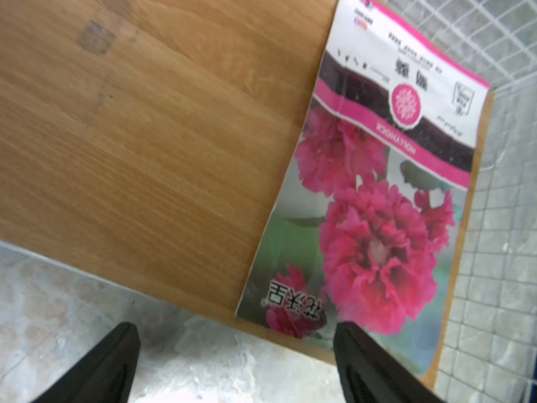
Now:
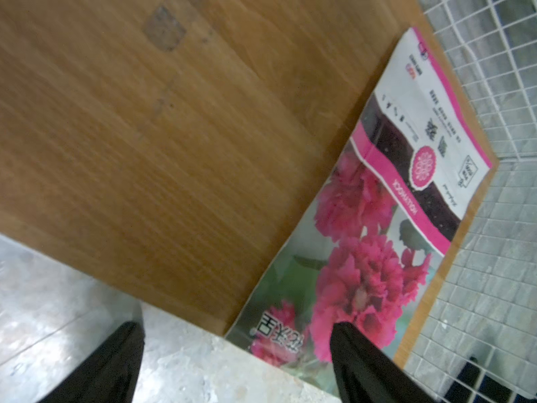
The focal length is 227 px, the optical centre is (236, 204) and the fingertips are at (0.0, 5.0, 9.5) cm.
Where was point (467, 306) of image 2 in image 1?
[530, 225]
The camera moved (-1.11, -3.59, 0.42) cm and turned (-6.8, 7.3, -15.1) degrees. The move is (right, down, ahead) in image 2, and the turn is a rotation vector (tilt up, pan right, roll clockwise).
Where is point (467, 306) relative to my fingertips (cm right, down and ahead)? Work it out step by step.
Match in image 1: (530, 225)
Lens distortion: small, but non-square pixels can throw off triangulation
Depth: about 21.4 cm
Right of the camera: about 21.9 cm
Down from the camera: about 9.0 cm
Offset = (right, down, depth) - fingertips = (21.9, 9.0, 21.4) - (0.0, 5.0, 9.5) = (21.9, 4.0, 11.9) cm
Between the fingers? no
